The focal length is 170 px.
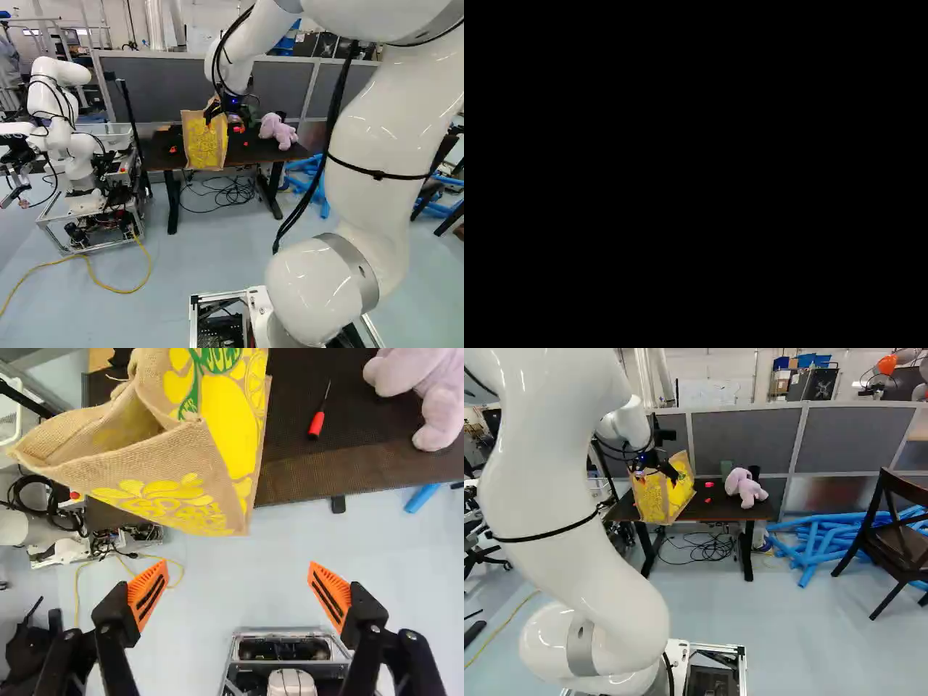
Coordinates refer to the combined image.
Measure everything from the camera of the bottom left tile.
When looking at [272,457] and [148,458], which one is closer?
[148,458]

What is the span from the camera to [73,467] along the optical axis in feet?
0.471

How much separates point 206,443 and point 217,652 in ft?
4.032

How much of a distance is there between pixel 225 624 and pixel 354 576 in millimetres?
815

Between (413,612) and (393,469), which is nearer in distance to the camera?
(393,469)

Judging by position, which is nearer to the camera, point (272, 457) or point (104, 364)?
point (272, 457)

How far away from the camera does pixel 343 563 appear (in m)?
1.007

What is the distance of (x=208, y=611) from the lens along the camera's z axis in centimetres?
108.0

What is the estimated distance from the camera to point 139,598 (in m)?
0.127

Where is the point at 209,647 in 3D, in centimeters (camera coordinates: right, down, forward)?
(-18.3, 72.5, 106.1)

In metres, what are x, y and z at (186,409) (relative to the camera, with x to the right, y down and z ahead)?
(-0.075, -0.168, 0.243)

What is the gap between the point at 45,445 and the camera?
17.0cm

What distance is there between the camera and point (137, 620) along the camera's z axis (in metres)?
0.123

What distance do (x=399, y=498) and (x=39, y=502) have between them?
1787 millimetres

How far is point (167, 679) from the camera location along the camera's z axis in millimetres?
1076

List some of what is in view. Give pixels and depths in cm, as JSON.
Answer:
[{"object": "screwdriver", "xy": [316, 424], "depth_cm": 42.1}]

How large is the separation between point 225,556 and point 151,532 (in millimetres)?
454

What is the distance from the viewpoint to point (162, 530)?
1.140m
